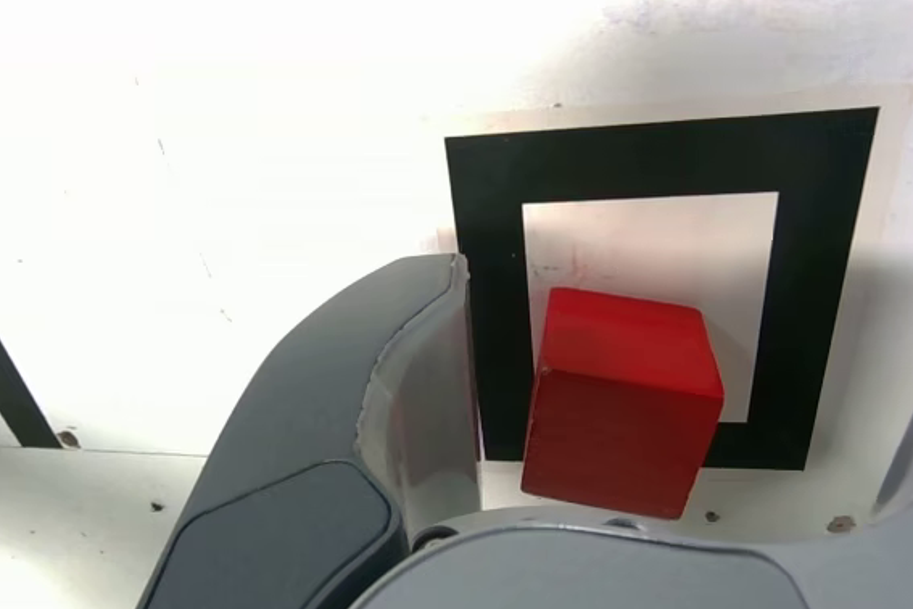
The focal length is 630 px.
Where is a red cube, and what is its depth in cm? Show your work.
Pixel: (630, 393)
Opposite edges: (535, 389), (718, 419)
Size in the image = sqrt((718 - 535)**2 + (419 - 389)**2) = 185 px
Real size ~ 4.1 cm
Depth = focal length * real size / size in the image = 630 * 4.1 / 185 = 14.0 cm
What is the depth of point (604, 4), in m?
0.135
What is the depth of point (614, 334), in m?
0.154
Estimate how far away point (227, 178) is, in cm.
17.2
